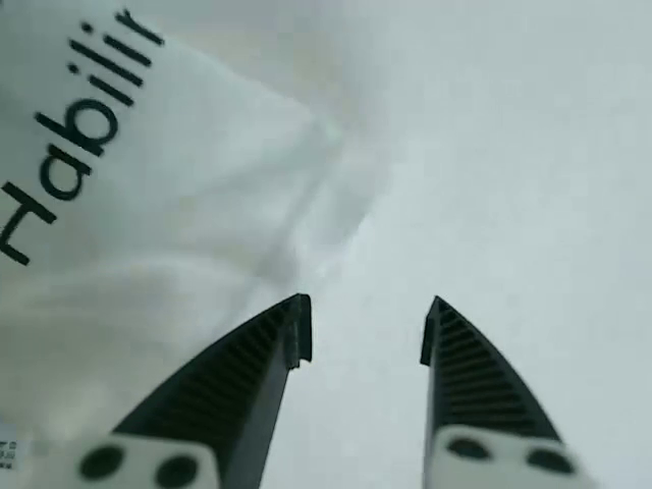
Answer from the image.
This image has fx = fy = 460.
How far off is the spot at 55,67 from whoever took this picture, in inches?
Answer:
5.3 inches
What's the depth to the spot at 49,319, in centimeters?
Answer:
18.8 centimeters
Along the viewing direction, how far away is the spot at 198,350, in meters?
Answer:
0.193 meters
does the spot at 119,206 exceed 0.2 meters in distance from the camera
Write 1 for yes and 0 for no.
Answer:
0
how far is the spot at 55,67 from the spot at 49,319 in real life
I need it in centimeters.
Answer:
10.3 centimeters
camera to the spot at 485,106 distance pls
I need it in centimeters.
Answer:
13.6 centimeters
